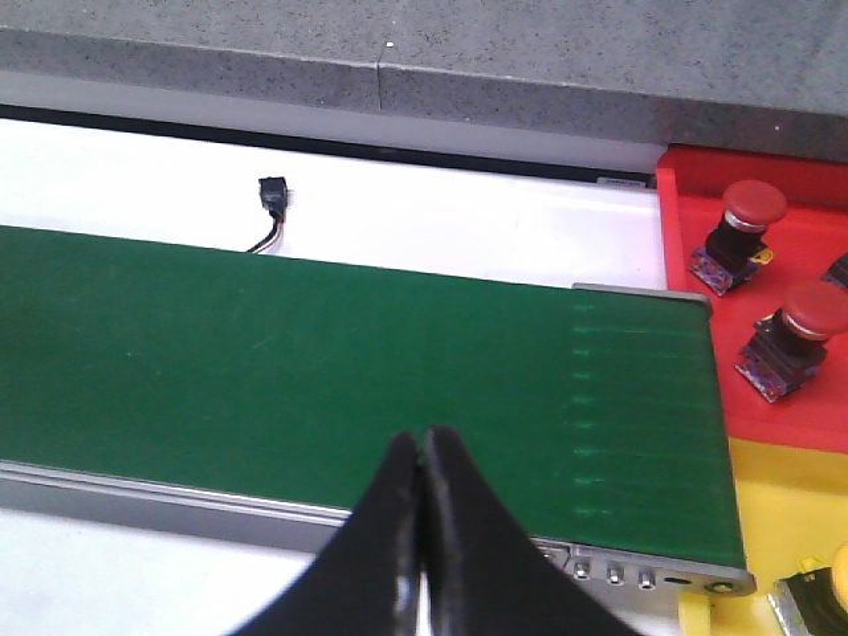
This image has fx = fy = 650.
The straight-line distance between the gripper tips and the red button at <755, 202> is 14.6 inches.
